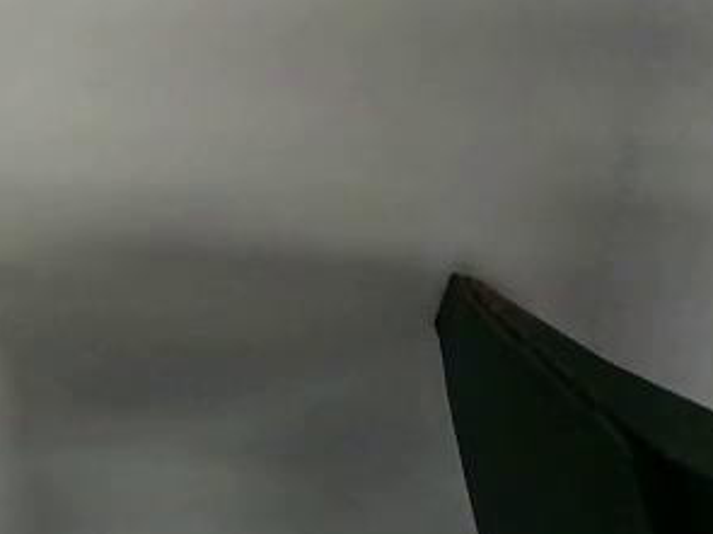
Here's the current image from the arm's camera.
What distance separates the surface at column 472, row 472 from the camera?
~5.6 in
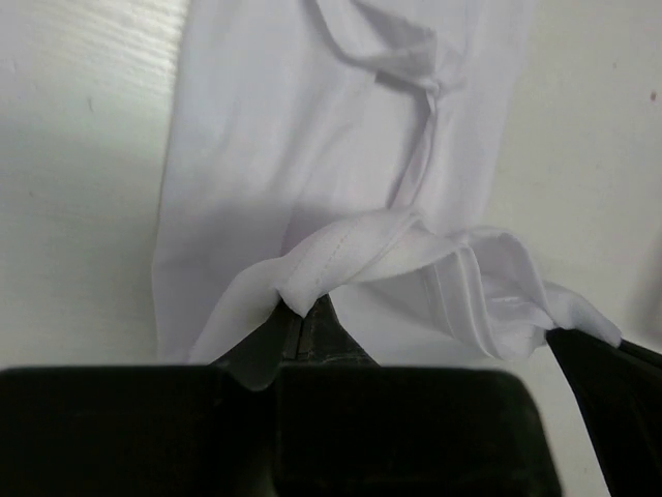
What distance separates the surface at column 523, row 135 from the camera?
~11.5 in
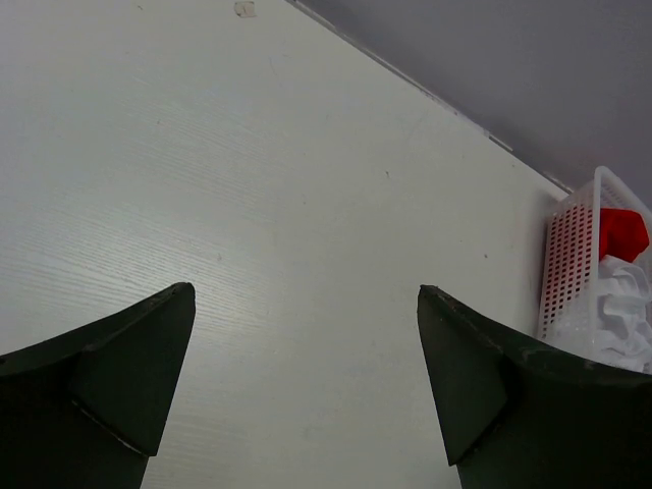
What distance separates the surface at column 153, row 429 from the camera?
~4.5 in
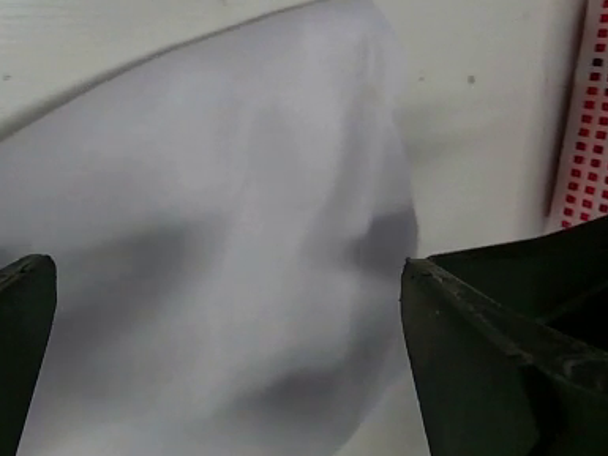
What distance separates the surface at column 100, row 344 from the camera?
~9.4 in
